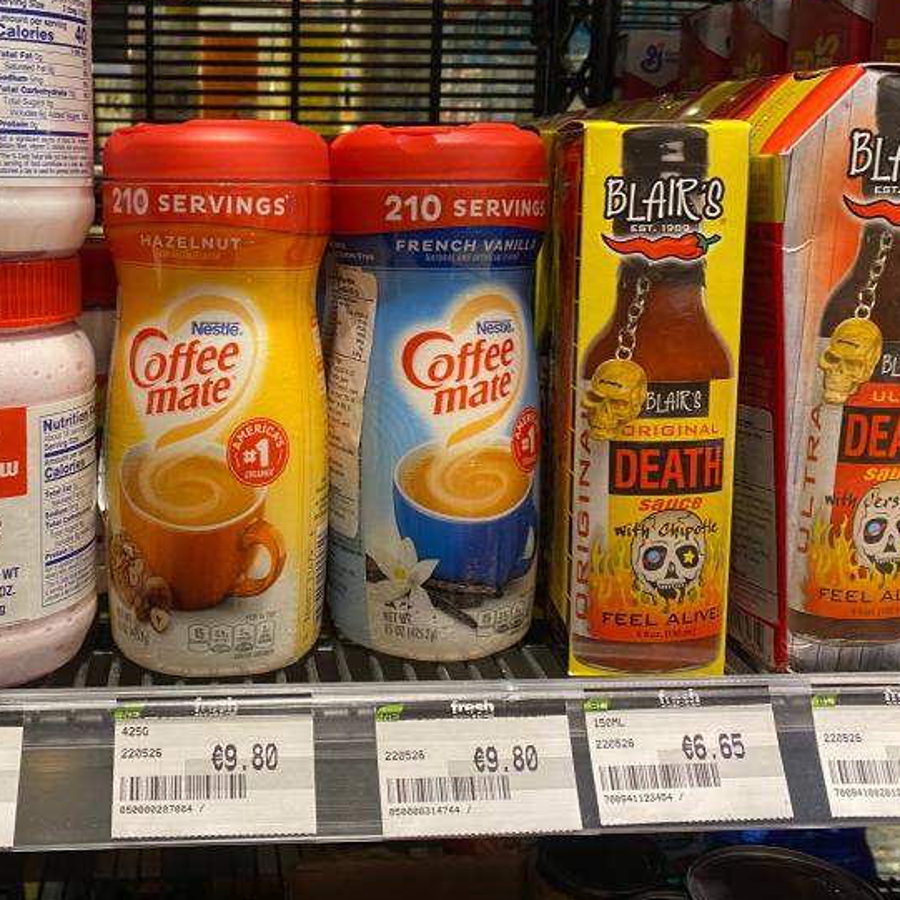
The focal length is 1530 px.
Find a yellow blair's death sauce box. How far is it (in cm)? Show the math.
Position in the image: (644, 390)
Edges: (639, 669), (649, 125)
Apparent span = sqrt((649 - 639)^2 + (669 - 125)^2) = 544 px
Real span: about 18.3 cm
Distance from the camera = focal length * real span / apparent span = 1530 * 18.3 / 544 = 51.5 cm
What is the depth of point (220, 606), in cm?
52.5
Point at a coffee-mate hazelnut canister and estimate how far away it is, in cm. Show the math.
Position in the image: (218, 395)
Edges: (213, 674), (218, 120)
Apparent span = sqrt((218 - 213)^2 + (674 - 120)^2) = 554 px
Real span: about 18.9 cm
Distance from the camera = focal length * real span / apparent span = 1530 * 18.9 / 554 = 52.2 cm
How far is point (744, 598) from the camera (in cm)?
54.5
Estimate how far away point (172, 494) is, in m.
0.523
